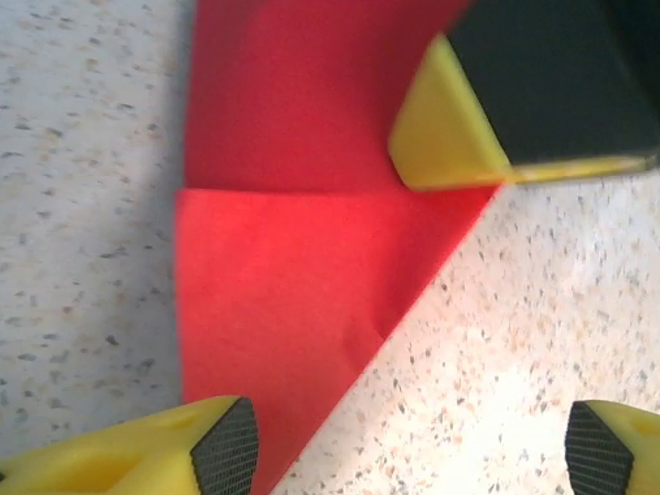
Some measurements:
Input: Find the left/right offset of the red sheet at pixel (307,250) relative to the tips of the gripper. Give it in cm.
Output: 3.0 to the left
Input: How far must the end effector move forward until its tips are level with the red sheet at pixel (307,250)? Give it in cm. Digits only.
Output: 5.9
